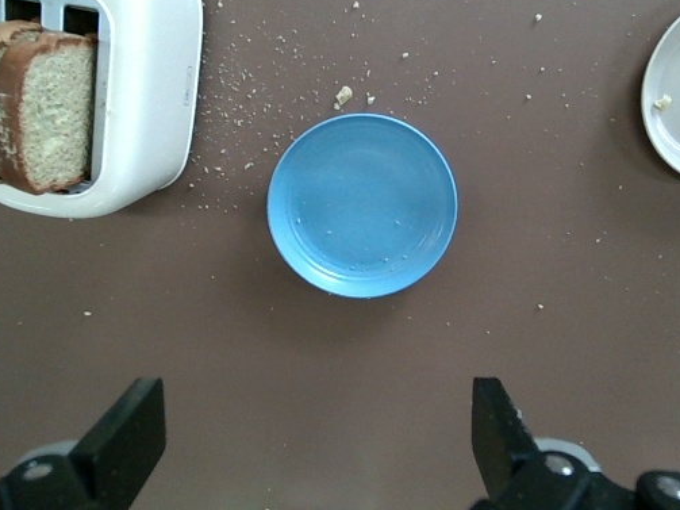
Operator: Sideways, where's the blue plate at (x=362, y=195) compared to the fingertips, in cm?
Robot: Right: 2.0 centimeters
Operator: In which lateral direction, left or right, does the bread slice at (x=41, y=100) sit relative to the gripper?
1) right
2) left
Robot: 2
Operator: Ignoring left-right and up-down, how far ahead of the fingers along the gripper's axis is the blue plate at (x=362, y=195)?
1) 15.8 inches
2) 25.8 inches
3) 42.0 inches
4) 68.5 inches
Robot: 1
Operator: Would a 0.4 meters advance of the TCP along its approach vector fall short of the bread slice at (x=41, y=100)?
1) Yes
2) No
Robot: 2
